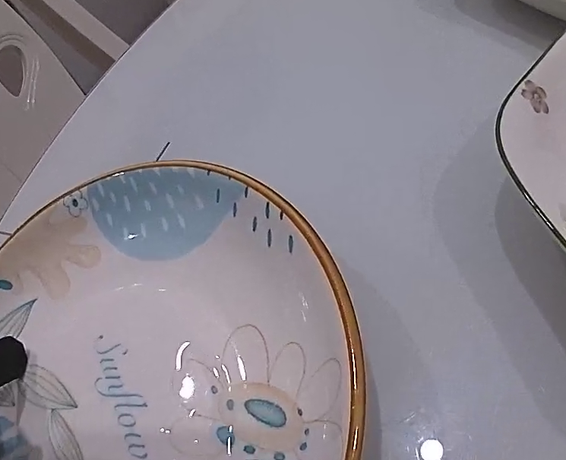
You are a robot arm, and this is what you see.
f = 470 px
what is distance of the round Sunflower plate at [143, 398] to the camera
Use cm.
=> 16.0
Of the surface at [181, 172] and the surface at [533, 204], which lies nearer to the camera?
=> surface at [533, 204]
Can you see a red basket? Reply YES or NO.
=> NO
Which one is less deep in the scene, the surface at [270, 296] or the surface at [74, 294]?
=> surface at [270, 296]
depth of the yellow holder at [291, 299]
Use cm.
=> No yellow holder visible
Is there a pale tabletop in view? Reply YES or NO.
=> YES
